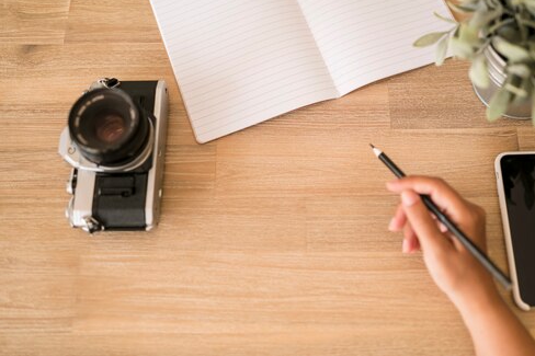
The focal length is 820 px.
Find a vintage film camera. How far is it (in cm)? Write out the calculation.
Location: (116, 154)
Edge pixels: (106, 229), (125, 81)
Apparent size = sqrt((125 - 106)^2 + (229 - 81)^2) = 149 px
Actual size ≈ 13.2 cm
Distance = focal length * actual size / apparent size = 820 * 13.2 / 149 = 72.6 cm
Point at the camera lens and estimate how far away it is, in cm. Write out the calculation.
Location: (109, 127)
Edge pixels: (76, 102), (140, 152)
Apparent size = sqrt((140 - 76)^2 + (152 - 102)^2) = 81 px
Actual size ≈ 7.1 cm
Distance = focal length * actual size / apparent size = 820 * 7.1 / 81 = 71.9 cm
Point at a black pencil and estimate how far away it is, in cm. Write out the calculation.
Location: (451, 226)
Edge pixels: (370, 144), (511, 287)
Apparent size = sqrt((511 - 370)^2 + (287 - 144)^2) = 201 px
Actual size ≈ 17.1 cm
Distance = focal length * actual size / apparent size = 820 * 17.1 / 201 = 69.8 cm
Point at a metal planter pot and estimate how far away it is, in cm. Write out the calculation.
Location: (499, 82)
Edge pixels: (485, 49), (520, 118)
Apparent size = sqrt((520 - 485)^2 + (118 - 49)^2) = 77 px
Actual size ≈ 7.1 cm
Distance = focal length * actual size / apparent size = 820 * 7.1 / 77 = 75.6 cm
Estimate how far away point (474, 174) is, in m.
0.789
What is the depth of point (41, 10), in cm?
84.2
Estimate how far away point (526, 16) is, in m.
0.666
